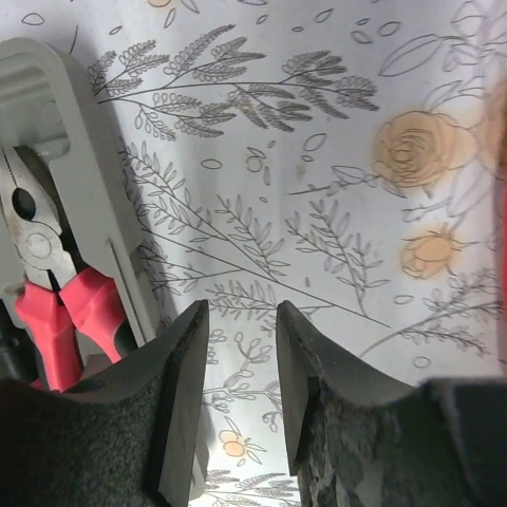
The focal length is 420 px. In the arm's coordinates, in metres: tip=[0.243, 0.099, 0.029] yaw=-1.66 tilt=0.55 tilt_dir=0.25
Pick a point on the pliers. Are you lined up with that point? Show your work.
Pliers: at (86, 305)
Spot straight below the gripper: (254, 281)
Gap right in the picture ≈ -0.064 m
Gap up in the picture ≈ -0.005 m
Picture right, in the arm's axes = (cos(yaw), sin(yaw)) = (cos(-1.66), sin(-1.66)) = (-0.089, -0.996)
Picture up, in the arm's axes = (-sin(yaw), cos(yaw)) = (0.996, -0.089)
Move = gap right × picture right + gap up × picture up = -0.064 × (-0.089, -0.996) + (-0.005) × (0.996, -0.089) = (0.001, 0.064) m
Goal = tip + move = (0.243, 0.099) + (0.001, 0.064) = (0.244, 0.163) m
Distance to move = √(0.001² + 0.064²) = 0.064 m
Lined up (within 0.02 m)? 0.064 ≥ 0.02, so no
